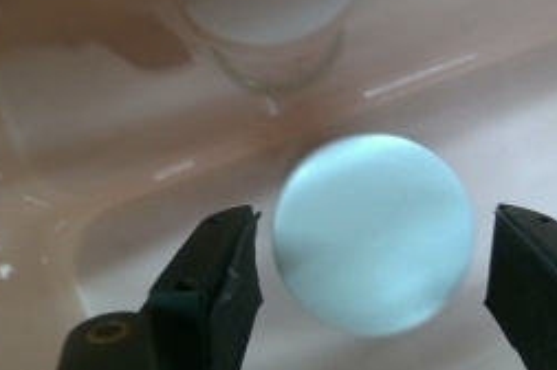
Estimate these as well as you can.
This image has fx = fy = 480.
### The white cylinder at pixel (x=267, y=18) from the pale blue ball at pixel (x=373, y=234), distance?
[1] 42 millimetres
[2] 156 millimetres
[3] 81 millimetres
3

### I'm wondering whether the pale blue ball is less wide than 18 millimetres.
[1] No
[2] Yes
1

